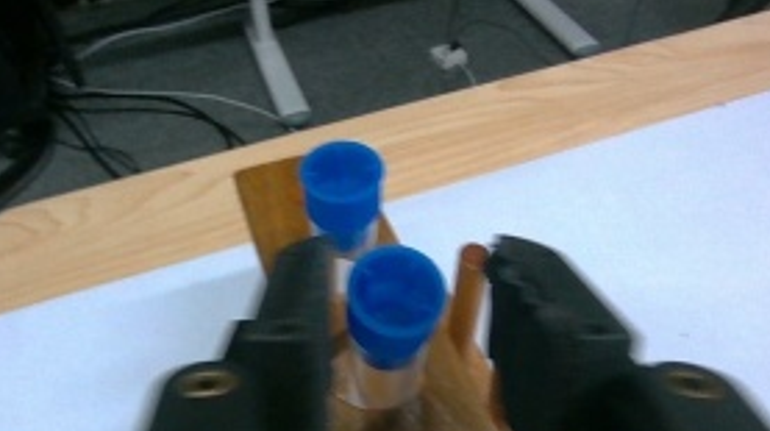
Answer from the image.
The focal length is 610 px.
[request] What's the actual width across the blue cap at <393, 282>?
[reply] The true width of the blue cap at <393, 282> is 1.2 centimetres.
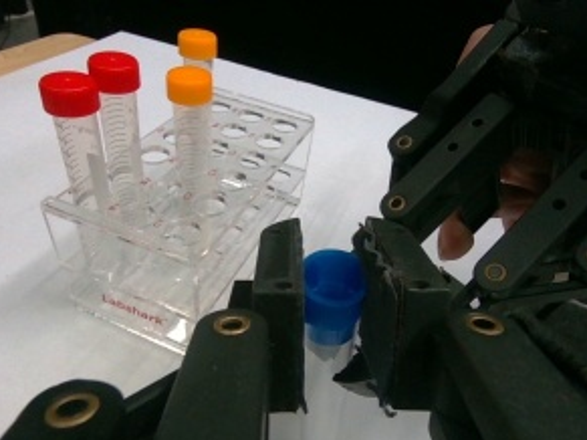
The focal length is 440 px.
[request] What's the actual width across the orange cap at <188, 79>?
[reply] The true width of the orange cap at <188, 79> is 1.9 centimetres.
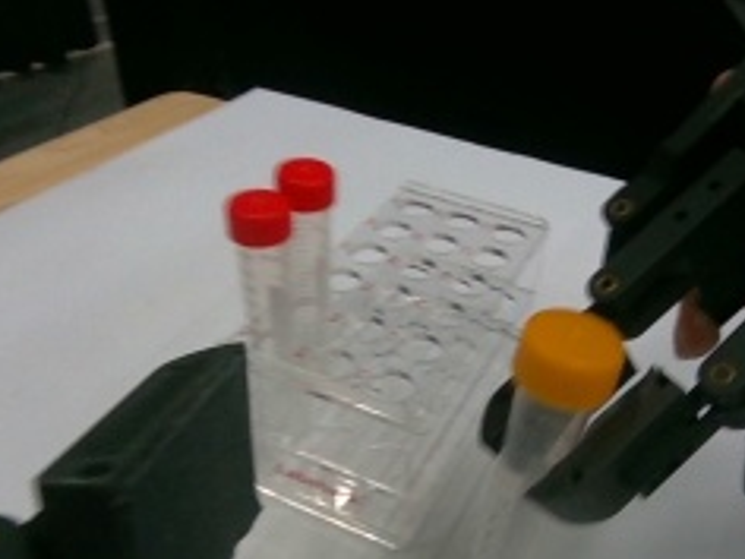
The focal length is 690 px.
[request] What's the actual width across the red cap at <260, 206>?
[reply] The true width of the red cap at <260, 206> is 1.8 centimetres.
